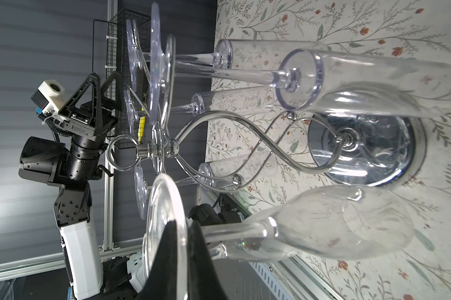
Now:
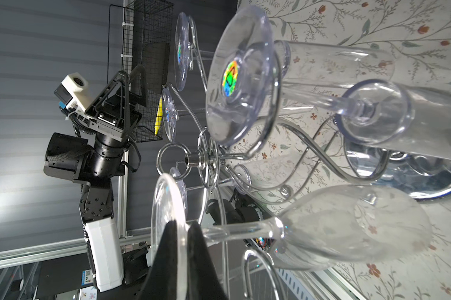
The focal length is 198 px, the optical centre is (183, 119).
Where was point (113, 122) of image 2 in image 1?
[85, 121]
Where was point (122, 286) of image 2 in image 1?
[101, 294]
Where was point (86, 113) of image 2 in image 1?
[60, 113]
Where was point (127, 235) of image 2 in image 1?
[113, 247]
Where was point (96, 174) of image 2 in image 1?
[72, 176]
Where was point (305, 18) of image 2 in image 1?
[272, 26]
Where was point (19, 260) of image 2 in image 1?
[0, 276]
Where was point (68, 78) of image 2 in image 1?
[44, 83]
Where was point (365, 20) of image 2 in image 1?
[319, 26]
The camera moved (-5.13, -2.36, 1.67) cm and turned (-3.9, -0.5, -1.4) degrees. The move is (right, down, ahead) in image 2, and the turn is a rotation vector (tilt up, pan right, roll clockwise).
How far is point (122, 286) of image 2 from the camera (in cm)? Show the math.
Match in image 1: (101, 294)
Lens distortion: small, but non-square pixels can throw off triangulation
Estimated depth ≈ 44.3 cm
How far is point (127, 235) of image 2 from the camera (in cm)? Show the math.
Match in image 1: (113, 247)
Lens distortion: small, but non-square pixels can throw off triangulation
Estimated depth ≈ 78.8 cm
